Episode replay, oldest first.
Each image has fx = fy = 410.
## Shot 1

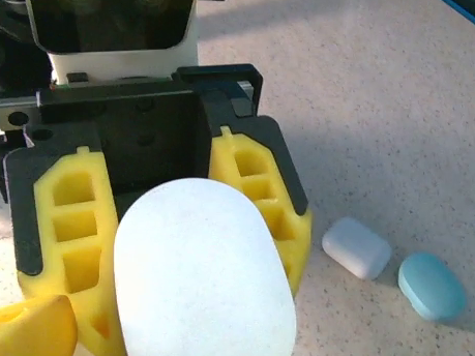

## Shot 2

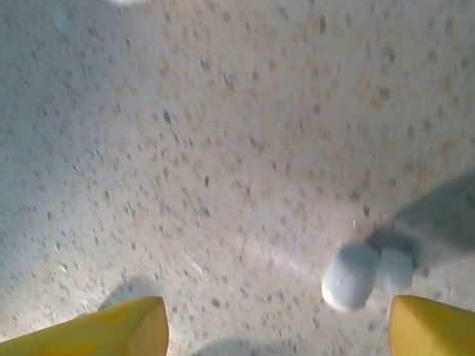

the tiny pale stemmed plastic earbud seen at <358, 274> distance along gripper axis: 2.4 cm
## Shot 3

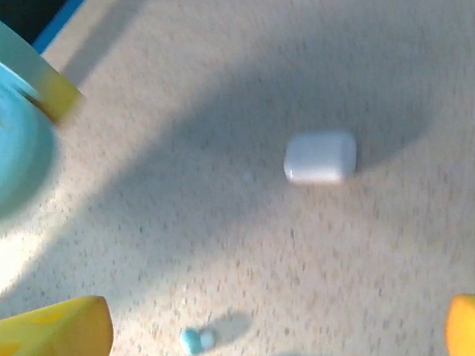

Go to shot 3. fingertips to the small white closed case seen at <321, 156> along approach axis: 22.6 cm
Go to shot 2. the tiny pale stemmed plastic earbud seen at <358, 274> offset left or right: Right 2.4 cm
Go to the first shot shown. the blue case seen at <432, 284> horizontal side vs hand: Right
